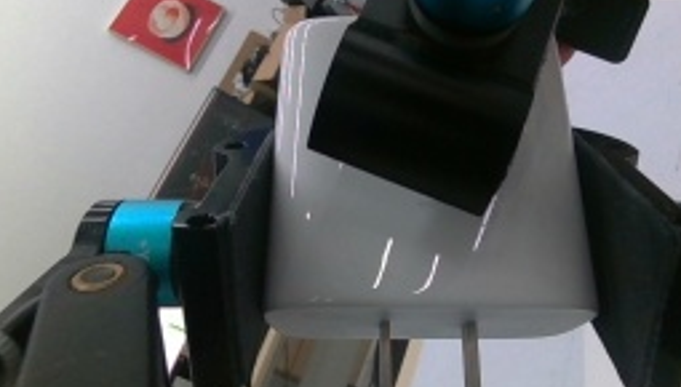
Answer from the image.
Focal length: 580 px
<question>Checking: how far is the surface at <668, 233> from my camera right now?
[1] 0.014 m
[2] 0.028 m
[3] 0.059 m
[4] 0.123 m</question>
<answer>3</answer>
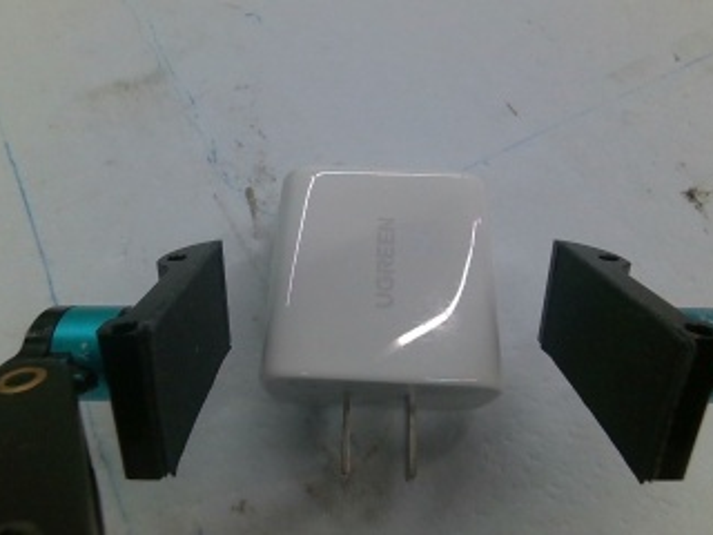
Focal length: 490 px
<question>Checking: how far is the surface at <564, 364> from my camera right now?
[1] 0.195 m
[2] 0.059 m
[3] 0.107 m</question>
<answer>3</answer>
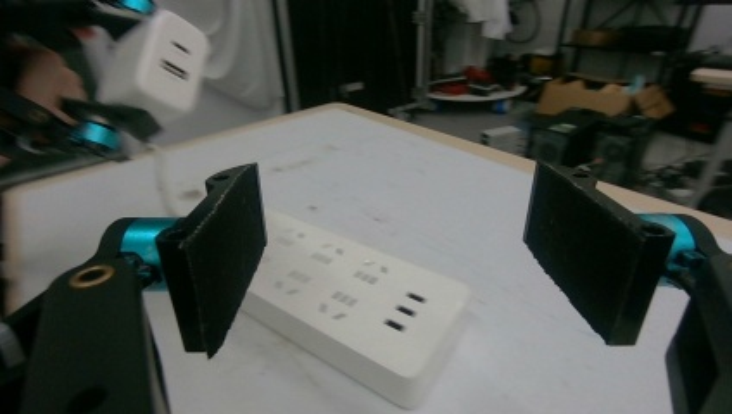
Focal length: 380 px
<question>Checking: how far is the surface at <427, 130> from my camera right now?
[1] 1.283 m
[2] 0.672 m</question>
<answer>2</answer>
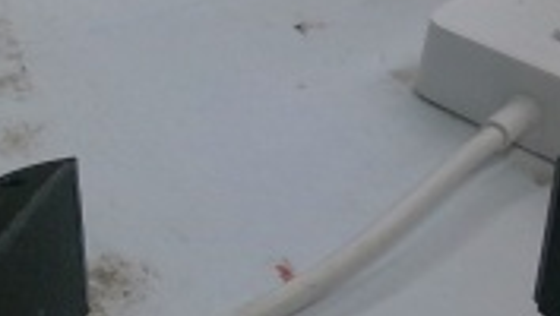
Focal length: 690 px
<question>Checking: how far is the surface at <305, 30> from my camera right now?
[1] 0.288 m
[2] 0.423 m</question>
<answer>1</answer>
